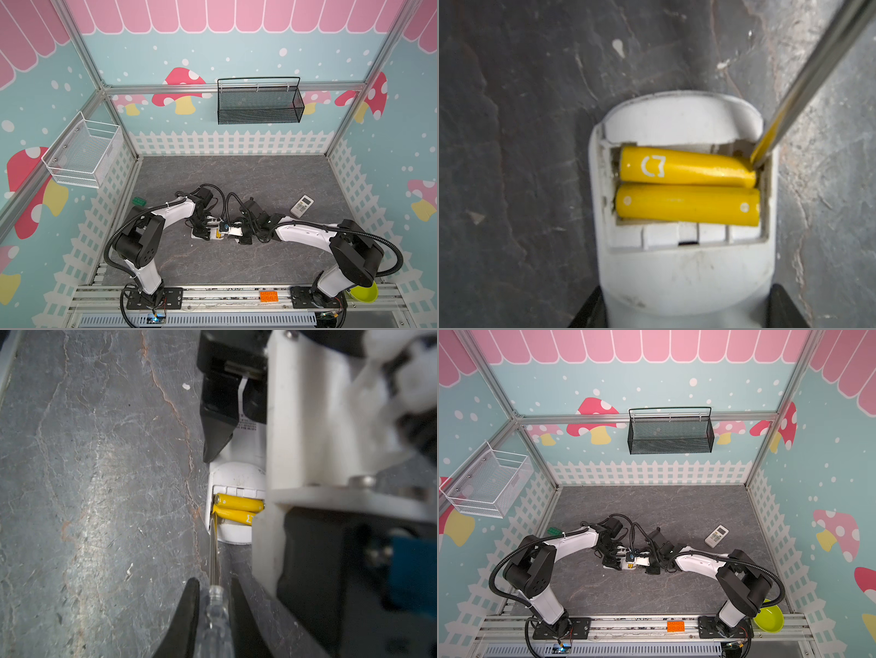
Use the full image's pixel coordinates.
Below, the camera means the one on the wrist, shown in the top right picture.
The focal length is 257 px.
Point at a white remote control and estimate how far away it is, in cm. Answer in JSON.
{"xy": [684, 278], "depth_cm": 7.7}
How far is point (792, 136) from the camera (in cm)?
9.2
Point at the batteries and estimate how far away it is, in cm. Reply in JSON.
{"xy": [686, 207], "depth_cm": 7.4}
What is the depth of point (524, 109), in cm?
8.6
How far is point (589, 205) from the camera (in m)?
0.093
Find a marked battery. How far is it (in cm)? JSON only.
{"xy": [682, 167], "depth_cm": 7.4}
